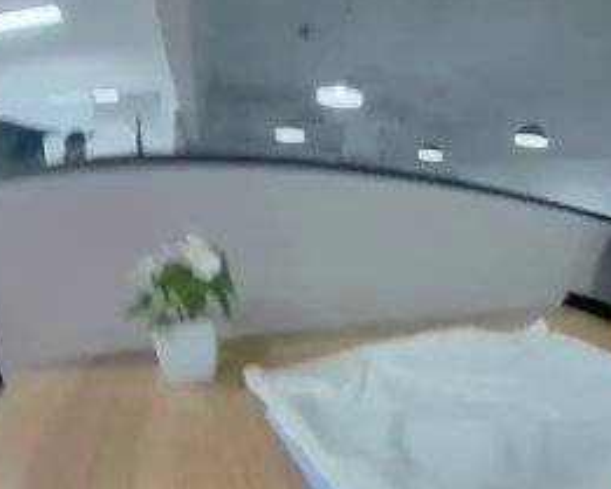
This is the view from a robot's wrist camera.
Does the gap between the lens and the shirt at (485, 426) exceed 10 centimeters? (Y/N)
Y.
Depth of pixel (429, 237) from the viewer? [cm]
~61.2 centimeters.
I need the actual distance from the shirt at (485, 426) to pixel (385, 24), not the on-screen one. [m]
~5.238 meters.
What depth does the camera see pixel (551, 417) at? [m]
~0.260 meters.
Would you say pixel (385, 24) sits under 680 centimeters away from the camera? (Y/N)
Y.
